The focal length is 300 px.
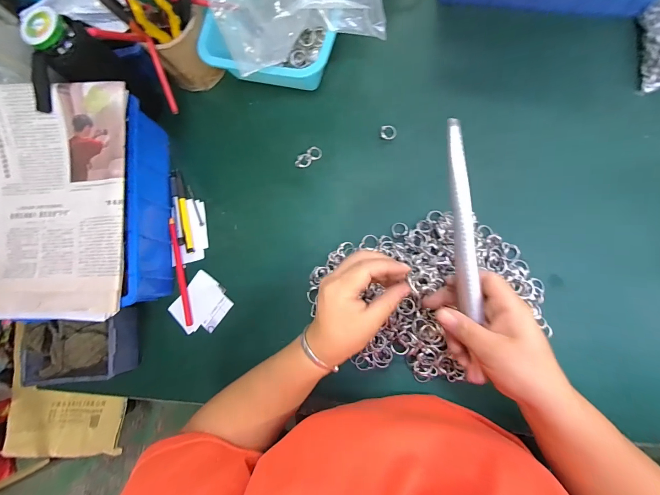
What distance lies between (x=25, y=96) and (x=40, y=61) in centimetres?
4.7

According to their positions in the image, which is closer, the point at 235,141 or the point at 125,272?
the point at 125,272

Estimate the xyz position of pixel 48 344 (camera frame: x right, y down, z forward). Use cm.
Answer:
(-39.6, 13.7, 42.1)

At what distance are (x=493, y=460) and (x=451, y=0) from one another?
565mm

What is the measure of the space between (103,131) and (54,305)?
224mm

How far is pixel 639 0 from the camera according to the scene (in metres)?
0.377

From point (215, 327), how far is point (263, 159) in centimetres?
26.0

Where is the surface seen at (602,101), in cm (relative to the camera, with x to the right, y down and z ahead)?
(35.8, -19.2, 39.3)

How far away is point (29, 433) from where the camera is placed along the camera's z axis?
3.913 ft

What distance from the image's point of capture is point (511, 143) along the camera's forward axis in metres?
0.431

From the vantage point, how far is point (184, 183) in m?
0.471

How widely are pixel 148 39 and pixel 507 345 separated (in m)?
0.548

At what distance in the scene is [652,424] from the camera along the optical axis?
33.0 centimetres

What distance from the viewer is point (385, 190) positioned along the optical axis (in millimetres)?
423

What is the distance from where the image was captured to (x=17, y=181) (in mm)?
387

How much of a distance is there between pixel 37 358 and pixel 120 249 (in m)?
0.235

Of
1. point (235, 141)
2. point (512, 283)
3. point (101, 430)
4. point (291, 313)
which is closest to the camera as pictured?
point (512, 283)

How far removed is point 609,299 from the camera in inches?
14.62

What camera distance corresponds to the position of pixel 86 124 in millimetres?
375

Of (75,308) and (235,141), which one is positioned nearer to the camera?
(75,308)

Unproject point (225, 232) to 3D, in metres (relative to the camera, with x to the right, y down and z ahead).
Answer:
(-0.158, -0.023, 0.453)

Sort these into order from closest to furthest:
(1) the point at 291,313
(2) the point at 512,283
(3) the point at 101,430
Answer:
(2) the point at 512,283 < (1) the point at 291,313 < (3) the point at 101,430

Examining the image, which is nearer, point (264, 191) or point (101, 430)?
point (264, 191)
